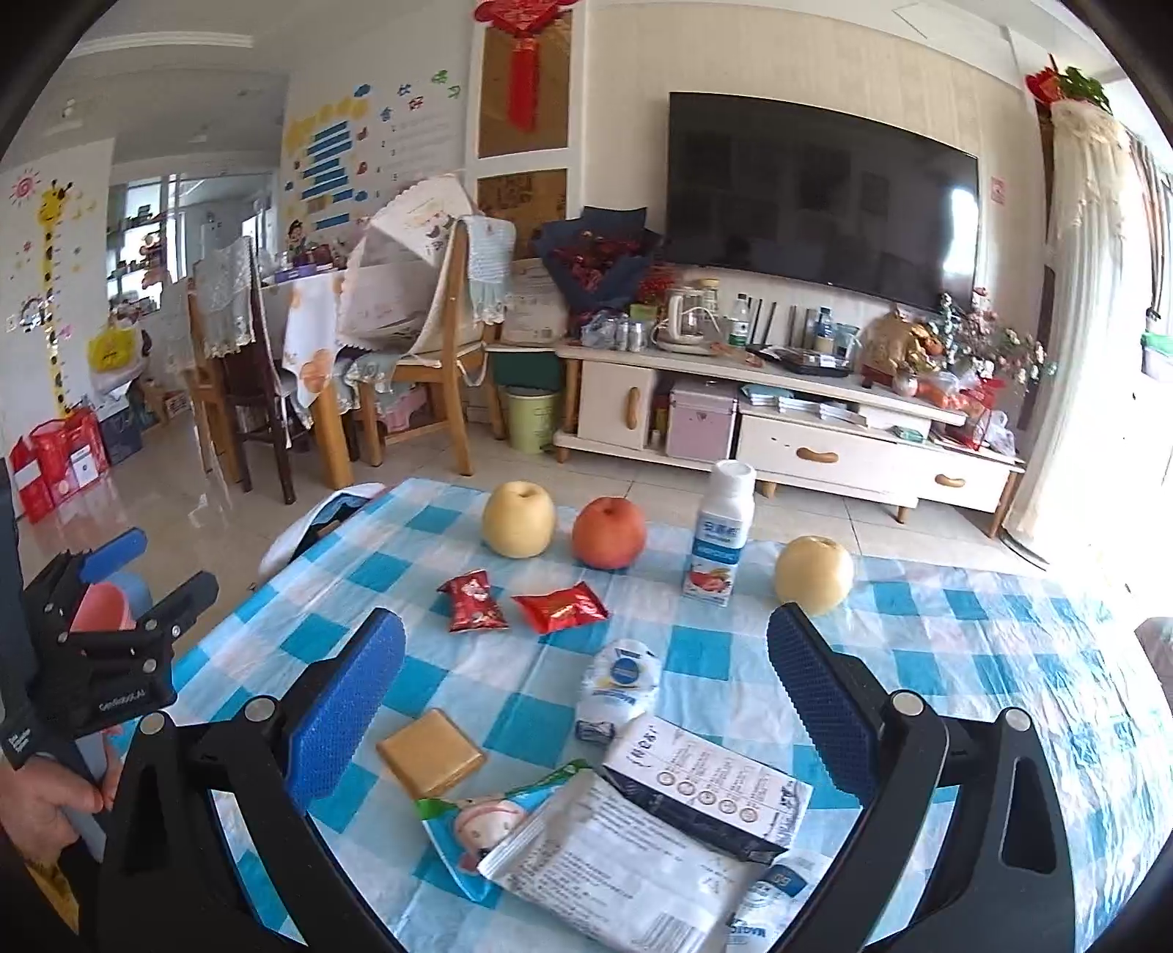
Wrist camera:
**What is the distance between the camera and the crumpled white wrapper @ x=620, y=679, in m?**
Around 0.323 m.

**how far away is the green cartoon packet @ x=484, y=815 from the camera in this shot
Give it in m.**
Around 0.206 m.

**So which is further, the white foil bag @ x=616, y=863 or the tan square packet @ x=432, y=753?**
The tan square packet.

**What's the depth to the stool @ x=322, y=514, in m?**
Around 0.504 m.

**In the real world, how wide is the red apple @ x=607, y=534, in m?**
Around 0.075 m.

